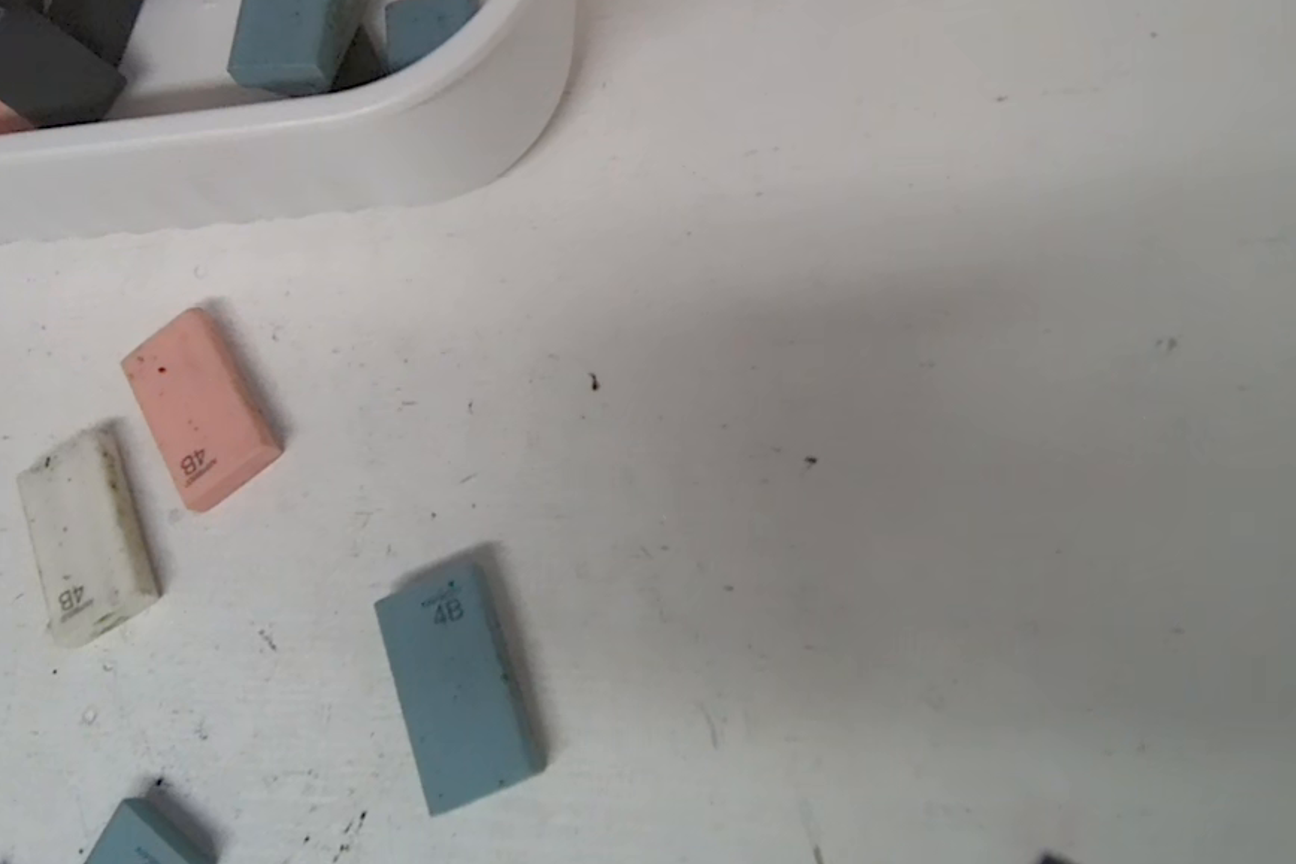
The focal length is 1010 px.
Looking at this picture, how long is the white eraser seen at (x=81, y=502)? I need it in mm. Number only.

47

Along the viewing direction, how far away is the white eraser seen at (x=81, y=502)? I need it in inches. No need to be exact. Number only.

10

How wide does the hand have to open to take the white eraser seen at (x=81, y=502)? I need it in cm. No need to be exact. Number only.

3

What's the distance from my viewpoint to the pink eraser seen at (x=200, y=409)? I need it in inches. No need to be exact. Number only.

10

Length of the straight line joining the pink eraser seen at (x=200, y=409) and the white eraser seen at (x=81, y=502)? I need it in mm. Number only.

37

